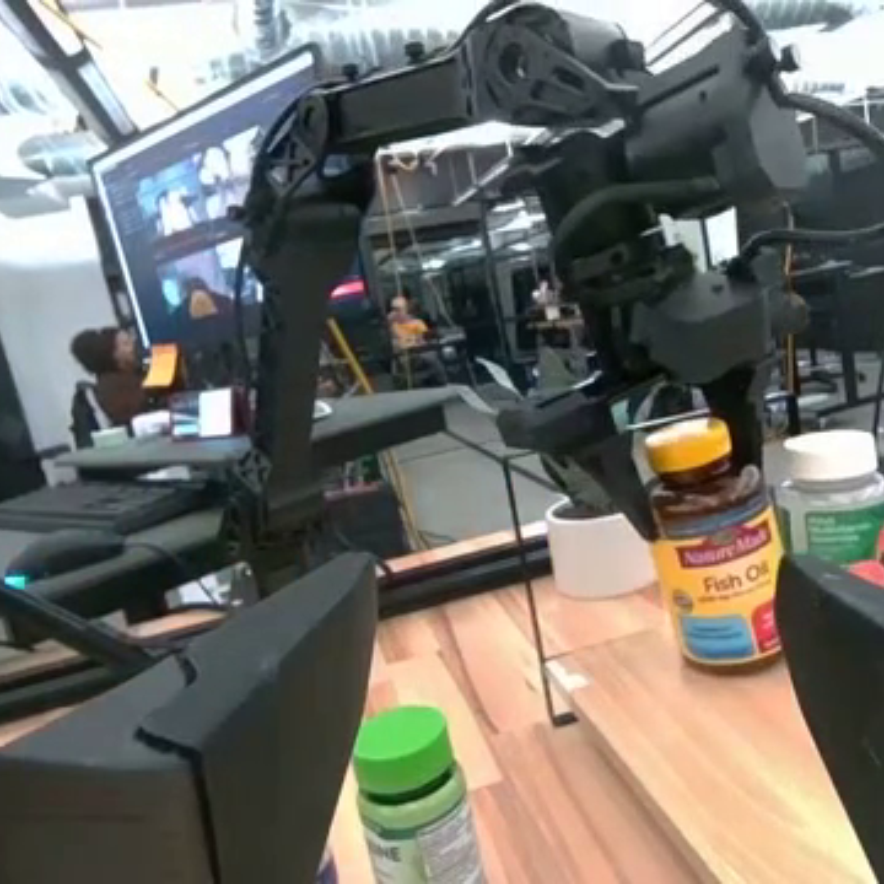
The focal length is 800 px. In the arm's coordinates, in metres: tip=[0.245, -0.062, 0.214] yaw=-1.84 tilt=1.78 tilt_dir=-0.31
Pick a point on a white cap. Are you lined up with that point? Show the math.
White cap: pixel (828, 455)
Spot straight below the gripper: below the picture
Gap right in the picture: about 0.159 m
Gap up in the picture: about 0.335 m
Picture right, in the arm's axes = (cos(yaw), sin(yaw)) = (cos(-1.84), sin(-1.84)) = (-0.266, -0.964)
Picture up, in the arm's axes = (-sin(yaw), cos(yaw)) = (0.964, -0.266)
Move = gap right * picture right + gap up * picture up = 0.159 * (-0.266, -0.964) + 0.335 * (0.964, -0.266) = (0.281, -0.242) m
Goal = tip + move = (0.245, -0.062) + (0.281, -0.242) = (0.526, -0.304) m
Distance to move = sqrt(0.281^2 + (-0.242)^2) = 0.371 m
Lined up (within 0.02 m)? 0.371 >= 0.02, so no
